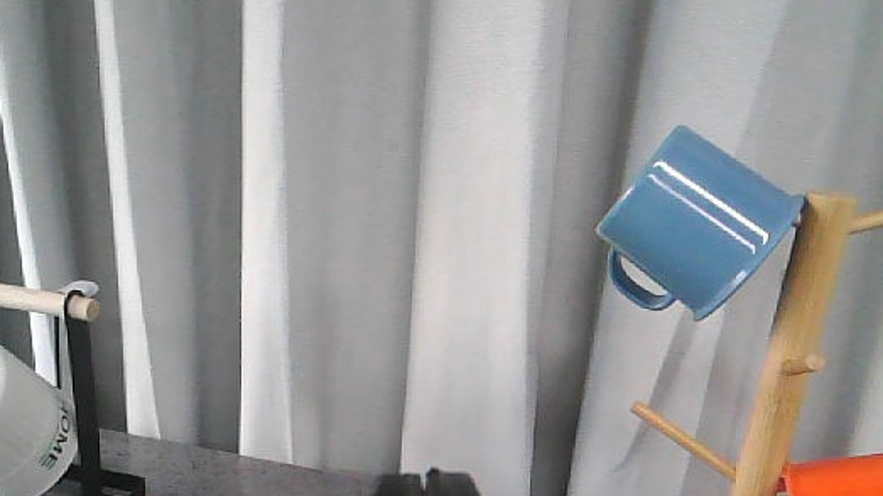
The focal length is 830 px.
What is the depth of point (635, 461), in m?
0.603
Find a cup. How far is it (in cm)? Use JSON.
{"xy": [698, 221], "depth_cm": 37.2}
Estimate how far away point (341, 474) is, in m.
0.667
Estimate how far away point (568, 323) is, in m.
0.611
